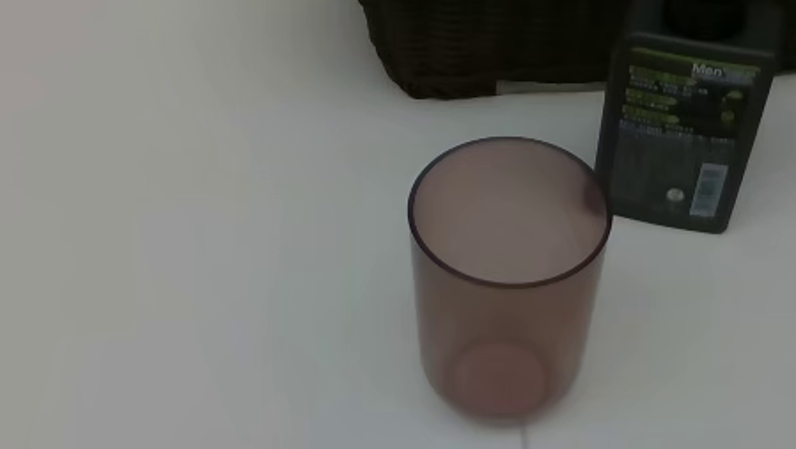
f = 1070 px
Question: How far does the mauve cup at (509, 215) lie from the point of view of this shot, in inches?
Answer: around 15.3in

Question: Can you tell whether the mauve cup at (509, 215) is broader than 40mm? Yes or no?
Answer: yes

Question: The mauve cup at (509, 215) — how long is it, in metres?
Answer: around 0.106m

